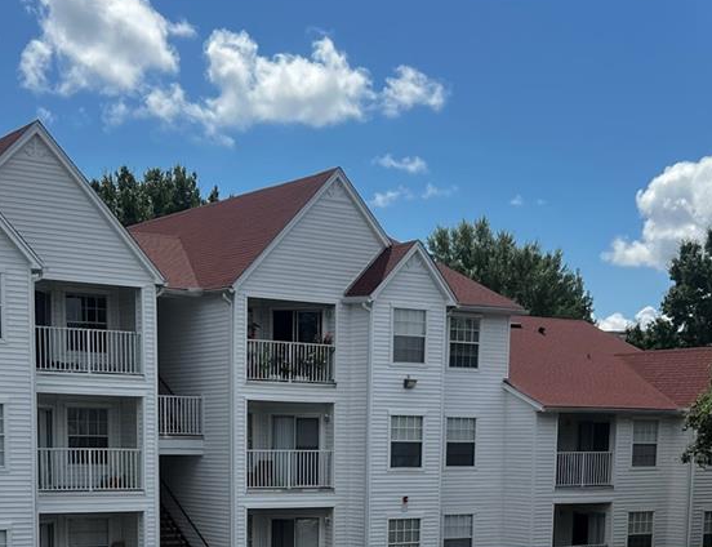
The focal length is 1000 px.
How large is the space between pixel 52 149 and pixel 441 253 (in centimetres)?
3654

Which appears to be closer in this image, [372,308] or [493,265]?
[372,308]

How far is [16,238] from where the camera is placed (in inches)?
865

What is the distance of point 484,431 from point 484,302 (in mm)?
3735

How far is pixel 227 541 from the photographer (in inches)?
983

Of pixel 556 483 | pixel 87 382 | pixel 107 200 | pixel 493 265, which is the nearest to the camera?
pixel 87 382

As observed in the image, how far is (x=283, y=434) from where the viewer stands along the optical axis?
27.2m

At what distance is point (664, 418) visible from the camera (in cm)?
3235

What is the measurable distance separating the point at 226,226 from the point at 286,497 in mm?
7803

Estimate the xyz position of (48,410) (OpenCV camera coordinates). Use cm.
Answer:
(-764, 341, 2463)

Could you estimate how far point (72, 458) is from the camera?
23.9 m

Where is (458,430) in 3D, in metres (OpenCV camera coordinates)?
(2.91, 4.47, 28.89)

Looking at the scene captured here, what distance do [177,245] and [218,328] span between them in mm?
3742

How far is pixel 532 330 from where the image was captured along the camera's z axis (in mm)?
34859

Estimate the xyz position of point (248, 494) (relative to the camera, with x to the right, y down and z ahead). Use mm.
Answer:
(-2702, 5523, 25077)

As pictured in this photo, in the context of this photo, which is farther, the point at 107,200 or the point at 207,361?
the point at 107,200

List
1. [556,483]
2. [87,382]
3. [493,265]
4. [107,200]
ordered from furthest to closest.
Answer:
1. [493,265]
2. [107,200]
3. [556,483]
4. [87,382]

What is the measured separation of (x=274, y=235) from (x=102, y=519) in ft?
27.6

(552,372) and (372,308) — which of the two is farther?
(552,372)

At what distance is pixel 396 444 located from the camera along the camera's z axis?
27066 millimetres

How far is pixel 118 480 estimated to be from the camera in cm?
2399

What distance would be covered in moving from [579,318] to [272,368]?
36.3 m

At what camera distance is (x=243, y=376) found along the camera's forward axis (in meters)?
25.2
